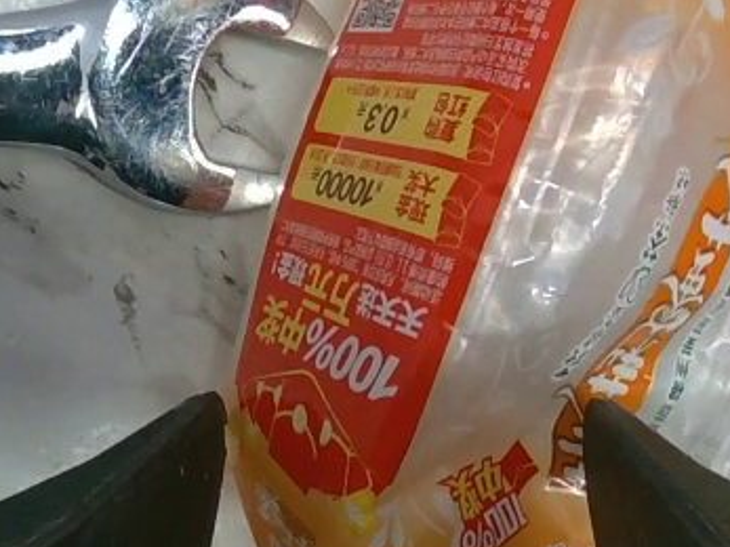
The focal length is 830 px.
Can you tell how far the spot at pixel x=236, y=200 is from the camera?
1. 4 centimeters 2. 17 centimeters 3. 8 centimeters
2
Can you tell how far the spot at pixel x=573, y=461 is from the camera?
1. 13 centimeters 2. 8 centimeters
1
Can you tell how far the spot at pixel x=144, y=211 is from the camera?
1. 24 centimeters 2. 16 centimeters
2
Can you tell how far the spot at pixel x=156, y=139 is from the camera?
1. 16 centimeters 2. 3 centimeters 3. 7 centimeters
1
